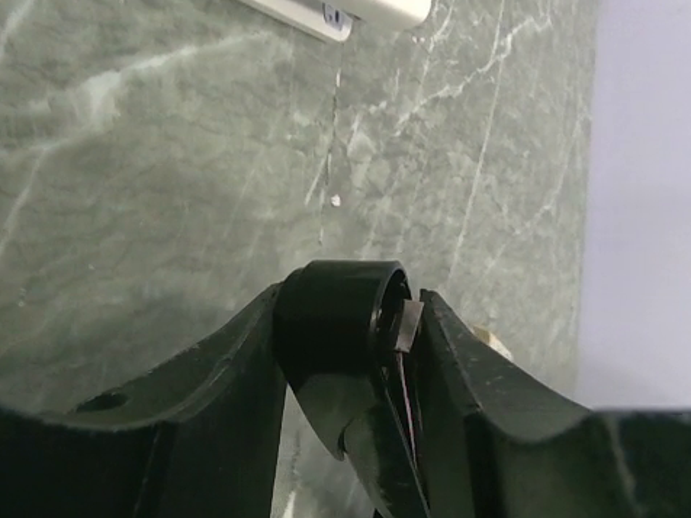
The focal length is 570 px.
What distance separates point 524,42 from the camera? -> 494 mm
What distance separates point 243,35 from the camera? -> 208 mm
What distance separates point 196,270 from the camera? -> 198 mm
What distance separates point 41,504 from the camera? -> 47 mm
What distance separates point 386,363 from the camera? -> 134 mm
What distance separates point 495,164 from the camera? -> 442 mm
